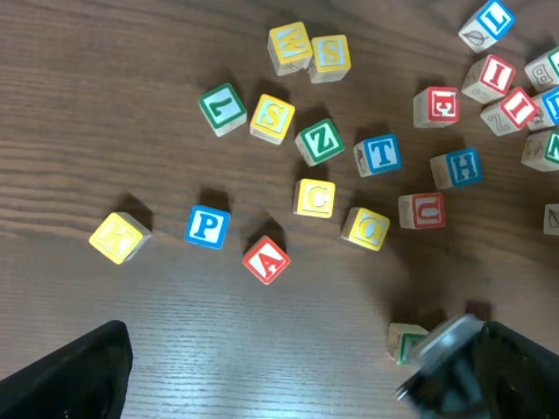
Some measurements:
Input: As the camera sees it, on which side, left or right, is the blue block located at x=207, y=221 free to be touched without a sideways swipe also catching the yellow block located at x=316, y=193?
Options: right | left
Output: left
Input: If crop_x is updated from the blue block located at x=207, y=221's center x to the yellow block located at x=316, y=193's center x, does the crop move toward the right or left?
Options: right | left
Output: right
